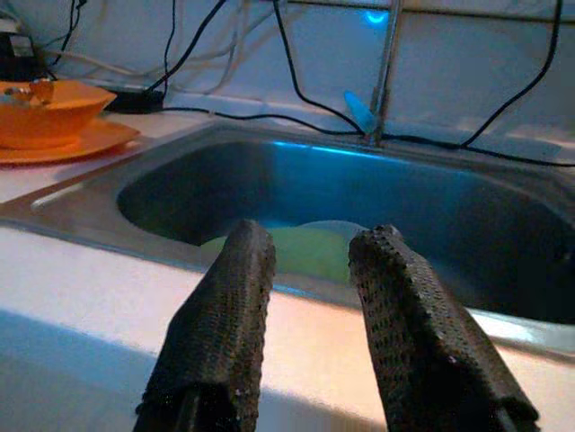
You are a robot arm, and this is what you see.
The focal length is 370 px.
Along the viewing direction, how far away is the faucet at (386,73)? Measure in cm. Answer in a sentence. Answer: The faucet at (386,73) appears at a camera distance of 54.1 centimetres.
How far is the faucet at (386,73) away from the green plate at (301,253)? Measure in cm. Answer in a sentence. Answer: The straight-line distance between the faucet at (386,73) and the green plate at (301,253) is 30.5 centimetres.
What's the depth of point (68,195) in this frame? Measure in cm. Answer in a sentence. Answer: The camera's distance to point (68,195) comes out to 32.1 centimetres.
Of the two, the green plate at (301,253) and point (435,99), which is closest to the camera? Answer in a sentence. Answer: In the depth comparison of the green plate at (301,253) and point (435,99), the closer one is the green plate at (301,253).
